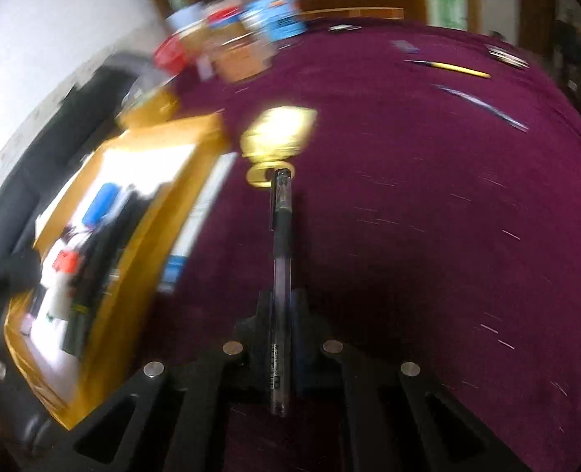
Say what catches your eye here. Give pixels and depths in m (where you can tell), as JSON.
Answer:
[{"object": "padlock", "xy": [279, 130], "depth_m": 0.230}, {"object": "tray", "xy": [139, 219]}, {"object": "black pen", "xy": [281, 252], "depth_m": 0.141}]

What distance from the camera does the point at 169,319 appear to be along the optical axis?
16.7cm

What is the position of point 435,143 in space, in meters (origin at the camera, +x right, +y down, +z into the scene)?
(0.140, -0.087, 0.203)

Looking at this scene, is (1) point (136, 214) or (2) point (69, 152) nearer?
(1) point (136, 214)

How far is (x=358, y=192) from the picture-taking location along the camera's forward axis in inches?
7.58

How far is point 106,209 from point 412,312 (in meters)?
0.32

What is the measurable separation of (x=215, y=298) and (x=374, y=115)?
236 millimetres

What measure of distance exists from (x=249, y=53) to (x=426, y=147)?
318mm

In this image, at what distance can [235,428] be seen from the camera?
4.69 inches

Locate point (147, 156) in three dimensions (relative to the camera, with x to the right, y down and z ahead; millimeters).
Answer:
(-190, -107, 289)

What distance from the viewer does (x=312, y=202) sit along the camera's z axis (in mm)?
197

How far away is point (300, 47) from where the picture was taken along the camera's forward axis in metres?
0.41

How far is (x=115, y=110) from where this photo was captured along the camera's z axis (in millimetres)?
955

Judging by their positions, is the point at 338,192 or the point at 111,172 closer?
the point at 338,192

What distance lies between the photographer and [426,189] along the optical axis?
18.0cm

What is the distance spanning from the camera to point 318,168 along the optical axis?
21.5 cm

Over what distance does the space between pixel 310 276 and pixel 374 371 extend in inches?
3.99
